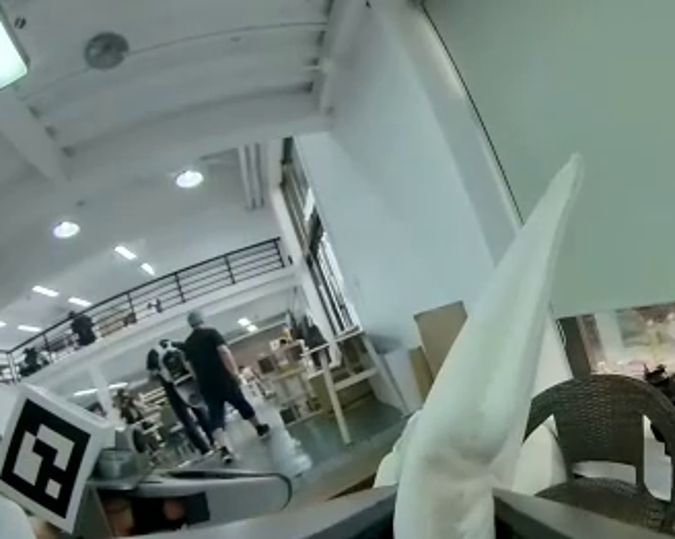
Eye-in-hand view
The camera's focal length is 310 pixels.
| farther target (pixel (363, 180), pixel (455, 153)) | Pixel (363, 180) |
| pixel (309, 377) distance to camera | 365 cm |
| pixel (270, 138) camera depth | 254 cm |
| pixel (451, 79) / pixel (402, 412) distance | 230 cm |
| pixel (270, 138) to pixel (363, 180) dist | 85 cm |
